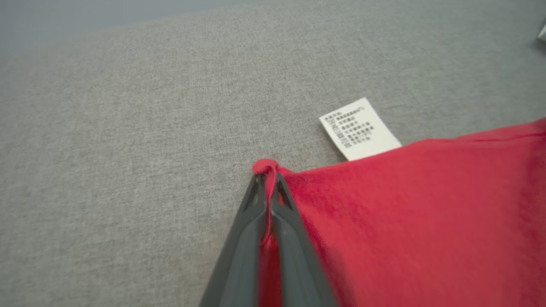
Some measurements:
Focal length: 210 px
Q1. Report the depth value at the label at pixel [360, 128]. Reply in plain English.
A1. It's roughly 10.6cm from the lens.

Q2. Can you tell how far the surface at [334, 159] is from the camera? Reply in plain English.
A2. Somewhere near 10.3cm.

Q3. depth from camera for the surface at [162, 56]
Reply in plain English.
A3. 15.8cm or so.

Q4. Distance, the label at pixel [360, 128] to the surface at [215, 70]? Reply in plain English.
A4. 10.0cm or so.

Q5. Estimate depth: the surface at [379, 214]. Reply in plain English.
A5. Roughly 8.5cm from the viewpoint.

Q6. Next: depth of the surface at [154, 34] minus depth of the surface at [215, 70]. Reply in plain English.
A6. About 3.6cm further away.

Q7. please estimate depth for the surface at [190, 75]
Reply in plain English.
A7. It's 14.2cm away.

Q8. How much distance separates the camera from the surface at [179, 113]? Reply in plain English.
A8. Roughly 12.4cm from the viewpoint.

